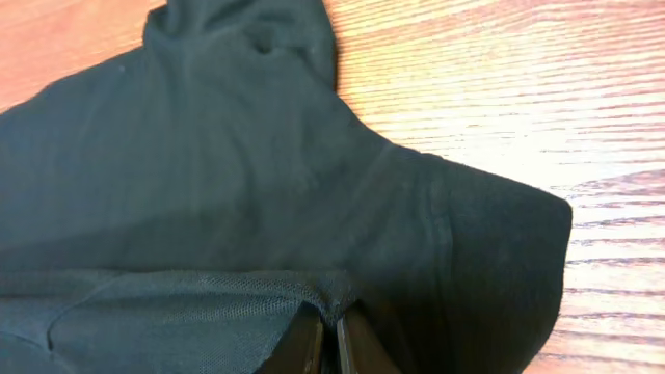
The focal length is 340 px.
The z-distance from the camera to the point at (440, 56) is 0.194 metres.
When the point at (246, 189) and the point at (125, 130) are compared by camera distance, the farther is the point at (125, 130).
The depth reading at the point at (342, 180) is 0.193 metres.
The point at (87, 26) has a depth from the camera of 0.356 metres.
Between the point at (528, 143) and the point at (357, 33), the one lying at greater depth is the point at (357, 33).
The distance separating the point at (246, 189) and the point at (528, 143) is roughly 0.160 metres.
